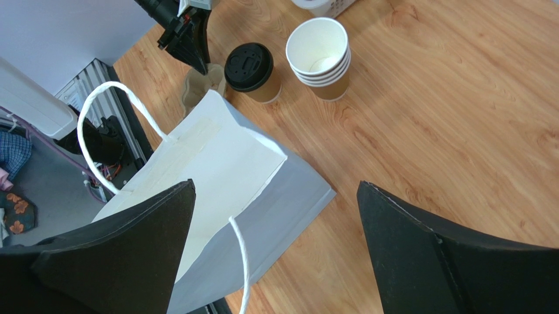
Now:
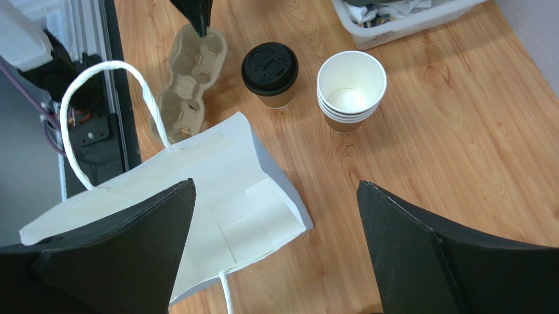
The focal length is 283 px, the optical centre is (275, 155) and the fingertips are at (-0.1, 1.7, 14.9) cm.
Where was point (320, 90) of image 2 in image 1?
[292, 64]
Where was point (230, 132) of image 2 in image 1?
[213, 113]
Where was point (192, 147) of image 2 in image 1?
[186, 134]
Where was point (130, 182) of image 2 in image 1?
[149, 182]
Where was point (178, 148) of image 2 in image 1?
[174, 137]
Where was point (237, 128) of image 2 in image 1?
[217, 107]
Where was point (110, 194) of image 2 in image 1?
[136, 197]
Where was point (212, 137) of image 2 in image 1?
[200, 121]
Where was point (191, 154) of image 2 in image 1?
[190, 143]
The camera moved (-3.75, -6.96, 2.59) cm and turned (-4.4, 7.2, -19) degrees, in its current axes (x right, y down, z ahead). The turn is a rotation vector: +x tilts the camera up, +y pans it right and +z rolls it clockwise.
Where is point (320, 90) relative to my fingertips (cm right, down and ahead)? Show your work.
Match in image 1: (292, 64)
Lens distortion: small
Corrected for the turn = (292, 64) rotated by (4.4, -7.2, 19) degrees = (290, 45)
Shift in y = 45 − 90 = -45 px
Pixels from centre = 45 − 155 = -110 px
Depth = (focal length × move down − pixels from centre × move ahead) ÷ shift = (283 × (-6.96) − (-110) × 2.59) ÷ (-45) = (-1969.68 − (-284.9)) ÷ (-45) = -1684.78 ÷ (-45) = 37.4 cm
Right of the camera = (x − centre x) × depth ÷ focal length = (320 − 275) × 37.4 ÷ 283 = 5.9 cm
Down from the camera = (y − centre y) × depth ÷ focal length = (90 − 155) × 37.4 ÷ 283 = -8.6 cm
From the fingertips = (right, down, depth) − fingertips = (5.9, -8.6, 37.4) − (-0.1, 1.7, 14.9) = (6.0, -10.3, 22.5) cm
If I closed now, would that point be between the fingertips? no
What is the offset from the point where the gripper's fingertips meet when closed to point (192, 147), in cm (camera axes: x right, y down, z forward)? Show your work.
Match in image 1: (186, 134)
Lens distortion: small
Corrected for the turn = (186, 134) rotated by (4.4, -7.2, 19) degrees = (161, 75)
Shift in y = 75 − 147 = -72 px
Pixels from centre = 75 − 155 = -80 px
Depth = (focal length × move down − pixels from centre × move ahead) ÷ shift = (283 × (-6.96) − (-80) × 2.59) ÷ (-72) = (-1969.68 − (-207.2)) ÷ (-72) = -1762.48 ÷ (-72) = 24.5 cm
Right of the camera = (x − centre x) × depth ÷ focal length = (192 − 275) × 24.5 ÷ 283 = -7.2 cm
Down from the camera = (y − centre y) × depth ÷ focal length = (147 − 155) × 24.5 ÷ 283 = -0.7 cm
From the fingertips = (right, down, depth) − fingertips = (-7.2, -0.7, 24.5) − (-0.1, 1.7, 14.9) = (-7.1, -2.4, 9.6) cm
If I closed now, would that point be between the fingertips? no
